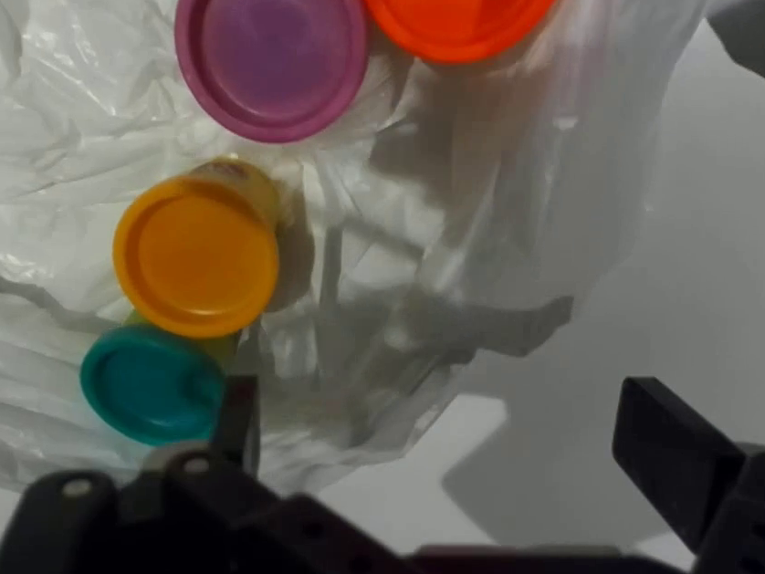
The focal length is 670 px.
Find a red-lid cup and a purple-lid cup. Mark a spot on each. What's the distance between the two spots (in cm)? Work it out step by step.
Red-lid cup: at (463, 11), depth: about 16.8 cm
Purple-lid cup: at (272, 52), depth: about 17.6 cm
Gap in the image plane: about 4.9 cm
Depth gap = 17.6 - 16.8 = 0.8 cm
Total distance = sqrt(gap in the image plane^2 + depth gap^2) = sqrt(4.9^2 + 0.8^2) = 5.0 cm
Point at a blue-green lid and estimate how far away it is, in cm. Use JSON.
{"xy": [144, 387], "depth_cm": 22.4}
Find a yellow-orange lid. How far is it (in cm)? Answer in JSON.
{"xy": [200, 257], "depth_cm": 20.6}
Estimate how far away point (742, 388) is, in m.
0.267
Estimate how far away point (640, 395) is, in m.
0.148
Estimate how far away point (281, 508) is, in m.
0.096
